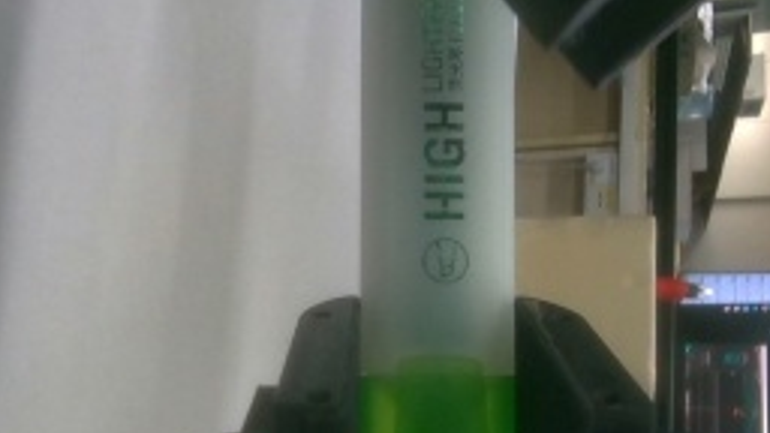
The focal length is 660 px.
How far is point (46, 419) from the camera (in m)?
0.13
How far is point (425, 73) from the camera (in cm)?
8.4
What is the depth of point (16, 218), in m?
0.12
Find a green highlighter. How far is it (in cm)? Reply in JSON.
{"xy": [437, 25], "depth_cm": 8.5}
